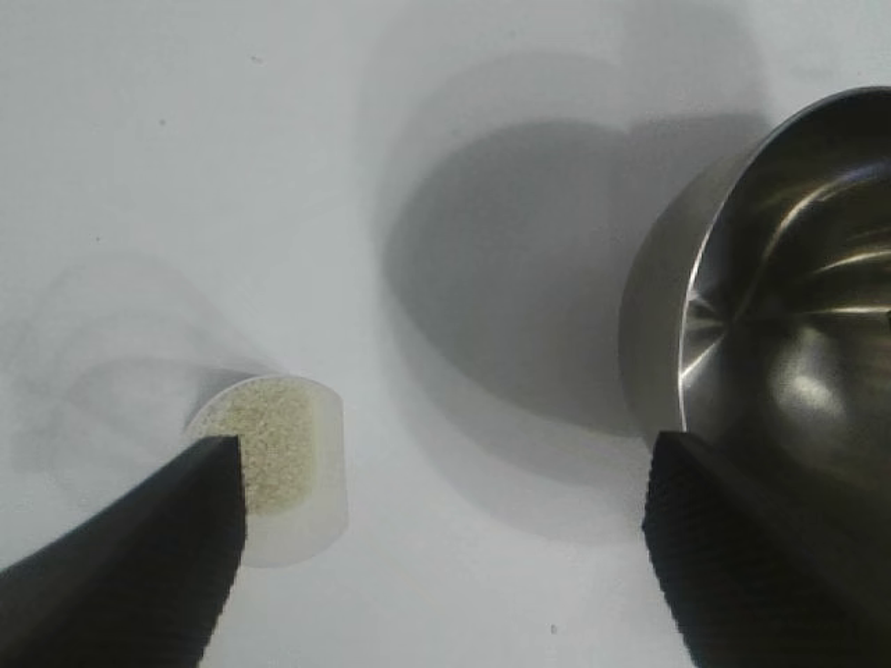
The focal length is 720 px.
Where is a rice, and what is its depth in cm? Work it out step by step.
Position in the image: (272, 439)
Edges: (229, 389), (309, 491)
Apparent size = sqrt((309 - 229)**2 + (491 - 389)**2) = 130 px
True size ~ 6.3 cm
Depth = focal length * true size / apparent size = 720 * 6.3 / 130 = 34.9 cm
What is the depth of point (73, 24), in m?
0.33
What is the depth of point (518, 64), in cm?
39.6
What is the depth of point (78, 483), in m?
0.33
